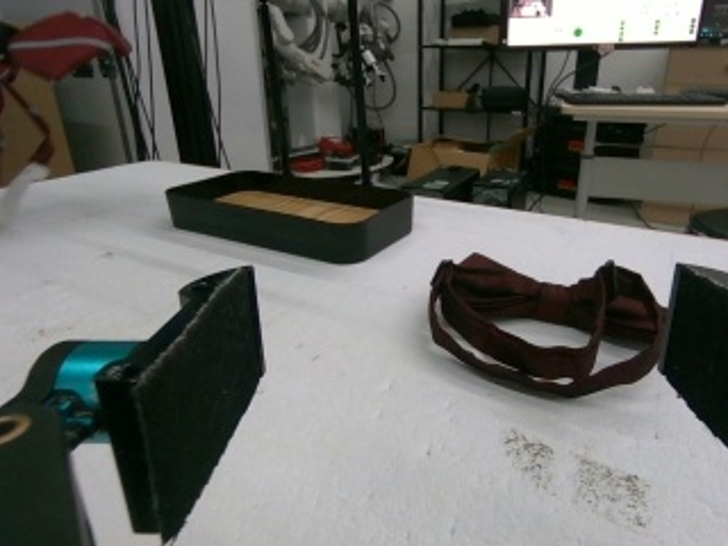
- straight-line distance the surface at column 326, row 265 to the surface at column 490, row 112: 2.9 m
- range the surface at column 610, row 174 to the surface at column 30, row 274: 1.8 m
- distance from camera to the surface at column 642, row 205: 2.6 m
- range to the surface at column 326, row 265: 0.3 m
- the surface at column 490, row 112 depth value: 2.9 m
